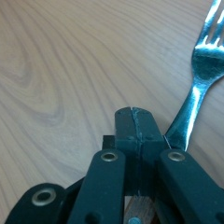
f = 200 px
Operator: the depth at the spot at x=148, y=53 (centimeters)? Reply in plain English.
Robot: The spot at x=148, y=53 lies at roughly 12.9 centimeters from the camera.
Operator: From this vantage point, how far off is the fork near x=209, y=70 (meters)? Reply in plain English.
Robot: The camera sees the fork near x=209, y=70 at a depth of 0.111 meters.
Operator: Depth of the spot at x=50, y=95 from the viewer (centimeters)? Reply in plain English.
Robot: The estimated depth of the spot at x=50, y=95 from the camera is 14.5 centimeters.
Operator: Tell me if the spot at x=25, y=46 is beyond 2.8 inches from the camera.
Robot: yep
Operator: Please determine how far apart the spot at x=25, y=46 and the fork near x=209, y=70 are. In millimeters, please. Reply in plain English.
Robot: Going straight from the spot at x=25, y=46 to the fork near x=209, y=70 covers 146 millimeters.
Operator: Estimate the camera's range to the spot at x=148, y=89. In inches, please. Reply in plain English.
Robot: The spot at x=148, y=89 appears at a camera distance of 4.7 inches.
